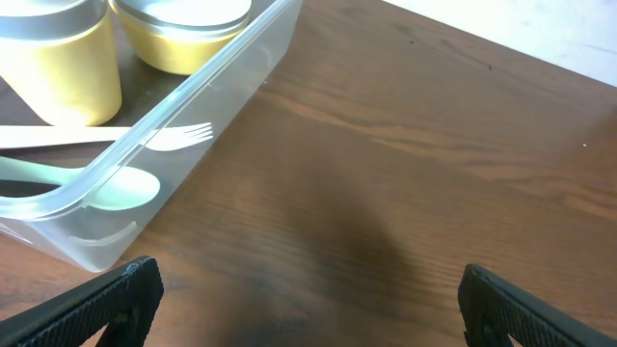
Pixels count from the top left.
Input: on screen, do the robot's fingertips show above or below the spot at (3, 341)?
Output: above
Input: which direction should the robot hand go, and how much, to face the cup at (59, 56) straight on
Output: 13.8 centimeters to the left and 5.8 centimeters up
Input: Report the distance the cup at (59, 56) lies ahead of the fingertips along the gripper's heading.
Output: approximately 11.1 centimeters
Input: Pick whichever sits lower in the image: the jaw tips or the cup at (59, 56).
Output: the jaw tips
